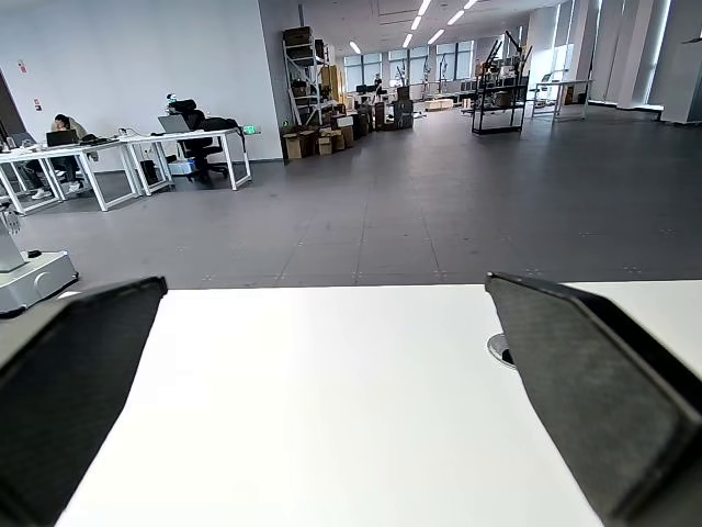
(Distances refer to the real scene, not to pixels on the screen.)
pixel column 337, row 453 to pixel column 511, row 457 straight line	14.6 cm
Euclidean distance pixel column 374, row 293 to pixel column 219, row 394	26.6 cm
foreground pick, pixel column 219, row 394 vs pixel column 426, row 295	pixel column 219, row 394
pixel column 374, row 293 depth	53.3 cm
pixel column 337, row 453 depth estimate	29.4 cm
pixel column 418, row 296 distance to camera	51.1 cm
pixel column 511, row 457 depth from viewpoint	27.4 cm
